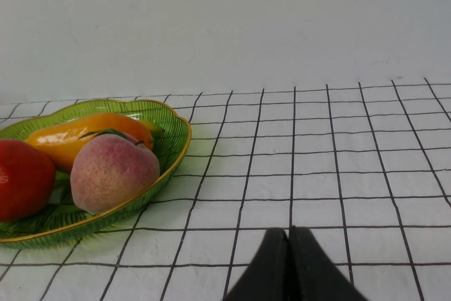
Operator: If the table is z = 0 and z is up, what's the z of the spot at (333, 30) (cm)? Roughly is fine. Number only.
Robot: 8
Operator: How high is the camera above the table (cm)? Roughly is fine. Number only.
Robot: 25
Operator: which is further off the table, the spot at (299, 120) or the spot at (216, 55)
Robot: spot at (216, 55)
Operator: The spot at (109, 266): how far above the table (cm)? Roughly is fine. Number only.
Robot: 0
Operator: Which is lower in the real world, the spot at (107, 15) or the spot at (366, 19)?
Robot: spot at (366, 19)
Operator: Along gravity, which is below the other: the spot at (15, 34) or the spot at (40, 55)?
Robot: spot at (40, 55)
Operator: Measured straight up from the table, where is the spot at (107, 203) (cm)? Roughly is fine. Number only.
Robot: 3
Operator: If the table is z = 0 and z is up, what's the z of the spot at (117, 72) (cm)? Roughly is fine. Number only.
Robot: 4
